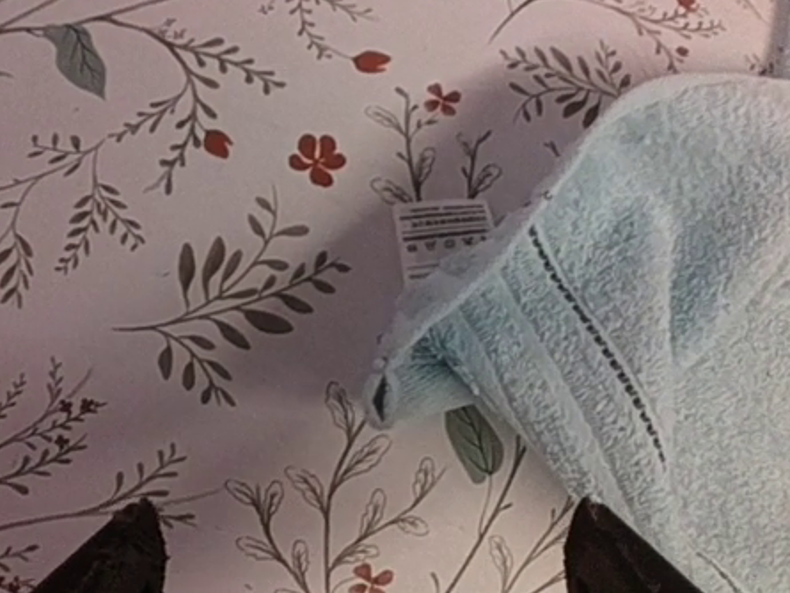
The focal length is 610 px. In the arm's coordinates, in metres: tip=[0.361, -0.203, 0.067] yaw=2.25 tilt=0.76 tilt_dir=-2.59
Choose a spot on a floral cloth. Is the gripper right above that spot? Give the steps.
Floral cloth: pixel (139, 64)
Spot straight below the gripper: (339, 493)
Gap right in the picture ~ -0.067 m
Gap up in the picture ~ 0.130 m
Picture right, in the arm's axes = (cos(yaw), sin(yaw)) = (cos(2.25), sin(2.25)) = (-0.628, 0.778)
Picture up, in the arm's axes = (-sin(yaw), cos(yaw)) = (-0.778, -0.628)
Move = gap right * picture right + gap up * picture up = -0.067 * (-0.628, 0.778) + 0.130 * (-0.778, -0.628) = (-0.059, -0.134) m
Target = tip + move = (0.361, -0.203) + (-0.059, -0.134) = (0.302, -0.337) m
Distance to move = sqrt((-0.059)**2 + (-0.134)**2) = 0.146 m
Lined up (within 0.02 m)? 0.146 >= 0.02, so no
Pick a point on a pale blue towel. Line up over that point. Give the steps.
Pale blue towel: pixel (702, 325)
Spot straight below the gripper: (339, 493)
Gap right in the picture ~ 0.101 m
Gap up in the picture ~ 0.042 m
Picture right, in the arm's axes = (cos(yaw), sin(yaw)) = (cos(2.25), sin(2.25)) = (-0.628, 0.778)
Picture up, in the arm's axes = (-sin(yaw), cos(yaw)) = (-0.778, -0.628)
Move = gap right * picture right + gap up * picture up = 0.101 * (-0.628, 0.778) + 0.042 * (-0.778, -0.628) = (-0.096, 0.052) m
Target = tip + move = (0.361, -0.203) + (-0.096, 0.052) = (0.265, -0.151) m
Distance to move = sqrt((-0.096)**2 + 0.052**2) = 0.109 m
Lined up already (within 0.02 m)? 0.109 >= 0.02, so no
